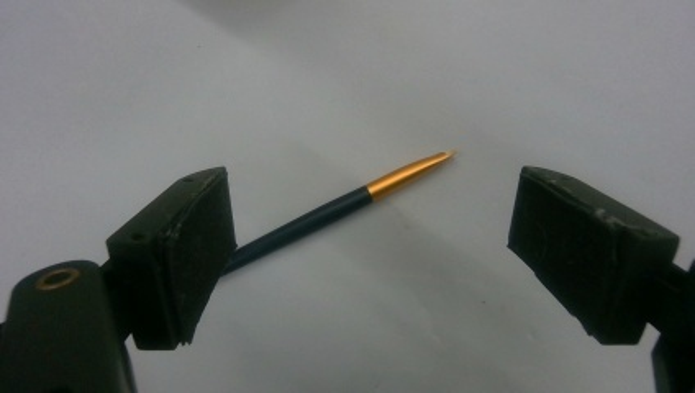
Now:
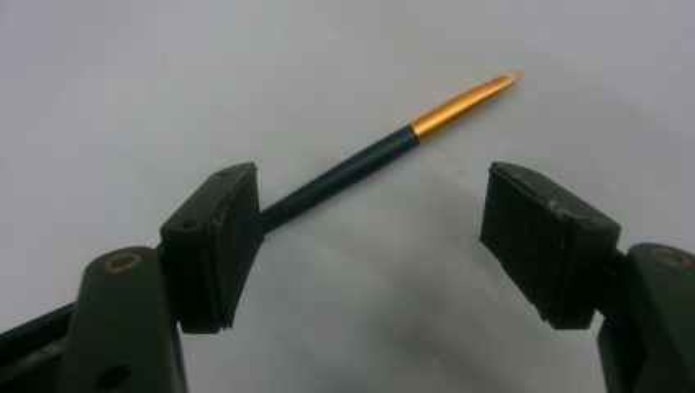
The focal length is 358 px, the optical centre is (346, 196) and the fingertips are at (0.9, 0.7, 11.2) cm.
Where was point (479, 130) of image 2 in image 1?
[424, 193]
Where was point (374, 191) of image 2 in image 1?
[332, 239]
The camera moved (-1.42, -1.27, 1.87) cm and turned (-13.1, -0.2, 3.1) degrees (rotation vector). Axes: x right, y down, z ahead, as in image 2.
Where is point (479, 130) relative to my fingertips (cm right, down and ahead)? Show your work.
In image 1: (424, 193)
Lens distortion: small
Corrected for the turn = (424, 193) rotated by (13.1, 0.2, -3.1) degrees = (425, 105)
Parallax in x = 425 - 479 = -54 px
Pixels from centre = 425 - 346 = 79 px
Depth = (focal length · move right - pixels from centre · move ahead) / parallax = (358 · (-1.42) - 79 · 1.87) / (-54) = (-508.36 - 147.73) / (-54) = -656.09 / (-54) = 12.1 cm
Right of the camera = (x - centre x) · depth / focal length = (479 - 346) · 12.1 / 358 = 4.5 cm
Down from the camera = (y - centre y) · depth / focal length = (130 - 196) · 12.1 / 358 = -2.2 cm
Offset = (right, down, depth) - fingertips = (4.5, -2.2, 12.1) - (0.9, 0.7, 11.2) = (3.6, -2.9, 0.9) cm
If I closed now, would that point be between the fingertips? no
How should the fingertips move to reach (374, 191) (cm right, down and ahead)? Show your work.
In image 1: (332, 239)
Lens distortion: small
Corrected for the turn = (332, 239) rotated by (13.1, 0.2, -3.1) degrees = (333, 157)
Parallax in x = 333 - 374 = -41 px
Pixels from centre = 333 - 346 = -13 px
Depth = (focal length · move right - pixels from centre · move ahead) / parallax = (358 · (-1.42) - (-13) · 1.87) / (-41) = (-508.36 - (-24.31)) / (-41) = -484.05 / (-41) = 11.8 cm
Right of the camera = (x - centre x) · depth / focal length = (374 - 346) · 11.8 / 358 = 0.9 cm
Down from the camera = (y - centre y) · depth / focal length = (191 - 196) · 11.8 / 358 = -0.2 cm
Offset = (right, down, depth) - fingertips = (0.9, -0.2, 11.8) - (0.9, 0.7, 11.2) = (0.0, -0.9, 0.6) cm
If I closed now, would that point be between the fingertips? maybe
